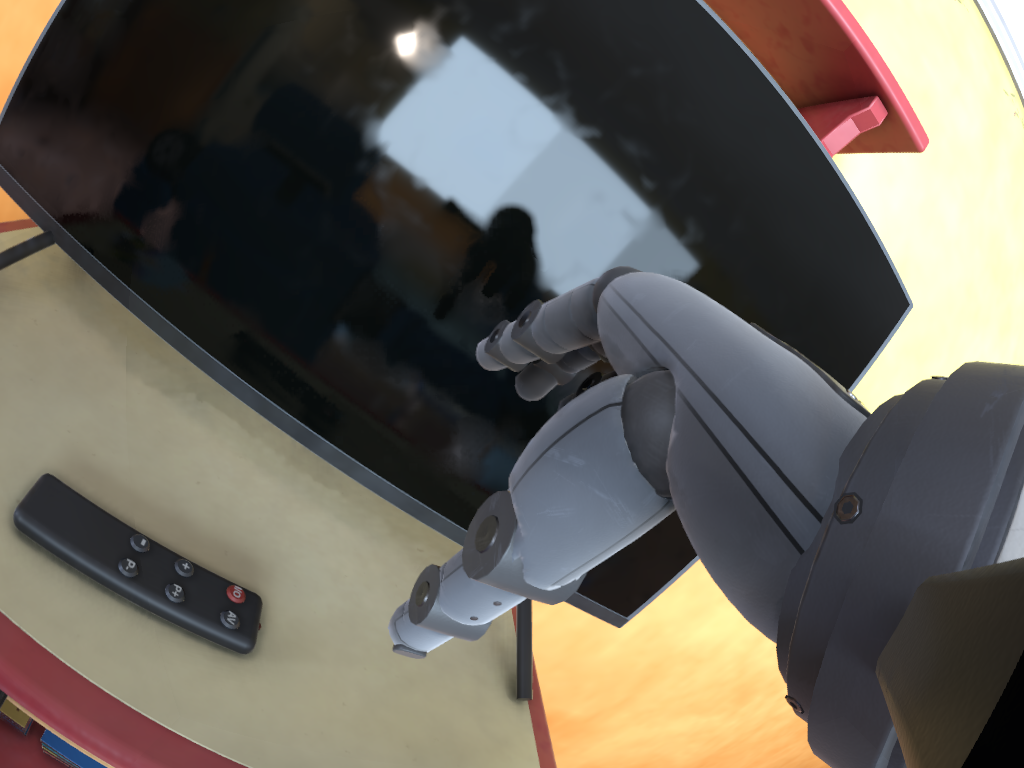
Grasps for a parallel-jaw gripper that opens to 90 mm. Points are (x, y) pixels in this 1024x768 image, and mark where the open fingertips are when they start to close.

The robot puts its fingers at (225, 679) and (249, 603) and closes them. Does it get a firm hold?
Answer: No

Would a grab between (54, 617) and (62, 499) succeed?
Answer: No

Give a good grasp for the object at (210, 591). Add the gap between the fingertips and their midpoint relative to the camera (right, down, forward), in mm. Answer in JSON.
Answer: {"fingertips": [[108, 620], [176, 542]], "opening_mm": 79, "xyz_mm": [-209, 110, 209]}

